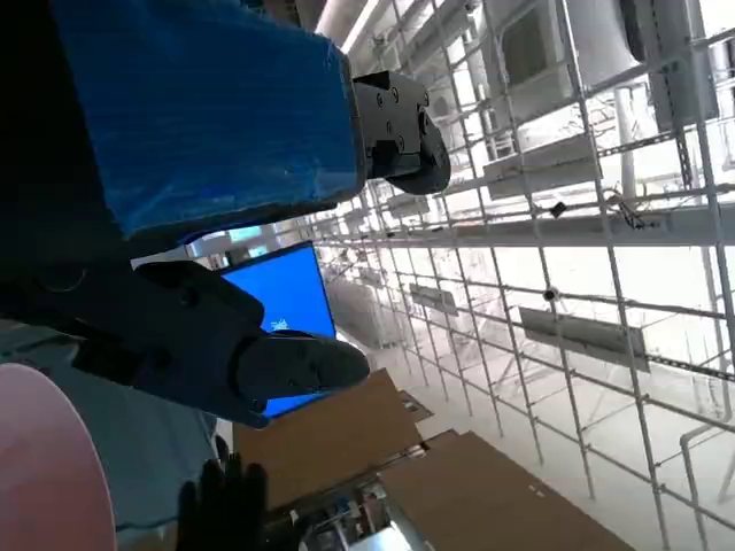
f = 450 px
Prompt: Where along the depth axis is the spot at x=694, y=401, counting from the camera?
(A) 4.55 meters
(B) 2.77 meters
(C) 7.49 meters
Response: (B)

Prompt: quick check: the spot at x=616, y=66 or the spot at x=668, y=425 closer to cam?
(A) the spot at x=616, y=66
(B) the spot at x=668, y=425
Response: (A)

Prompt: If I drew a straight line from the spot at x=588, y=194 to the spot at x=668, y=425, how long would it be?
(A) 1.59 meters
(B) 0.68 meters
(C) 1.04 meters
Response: (A)

